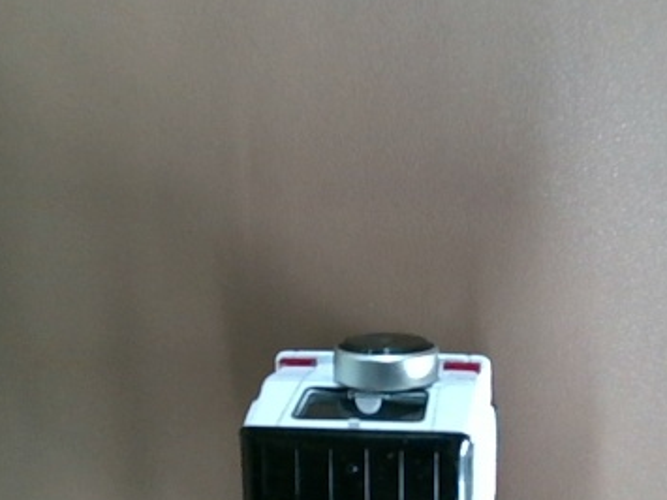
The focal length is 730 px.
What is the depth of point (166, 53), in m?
0.169
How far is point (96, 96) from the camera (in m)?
0.173
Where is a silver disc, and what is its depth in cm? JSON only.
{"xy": [387, 361], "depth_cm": 14.1}
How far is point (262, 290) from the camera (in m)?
0.178
